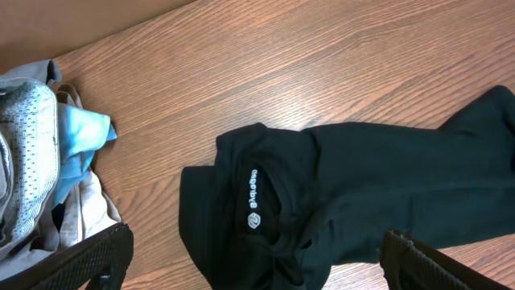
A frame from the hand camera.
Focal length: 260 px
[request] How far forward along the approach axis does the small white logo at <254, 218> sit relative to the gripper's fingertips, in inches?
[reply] 7.6
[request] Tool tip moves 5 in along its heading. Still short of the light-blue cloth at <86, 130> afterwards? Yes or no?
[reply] yes
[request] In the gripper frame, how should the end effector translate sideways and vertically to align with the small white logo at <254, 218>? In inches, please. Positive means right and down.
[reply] (-0.2, 6.4)
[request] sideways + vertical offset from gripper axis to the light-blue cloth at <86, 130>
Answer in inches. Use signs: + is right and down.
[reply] (-9.4, 2.6)
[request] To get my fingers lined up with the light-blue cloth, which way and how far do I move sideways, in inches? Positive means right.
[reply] -9.4
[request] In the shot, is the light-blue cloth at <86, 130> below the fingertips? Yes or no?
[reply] no
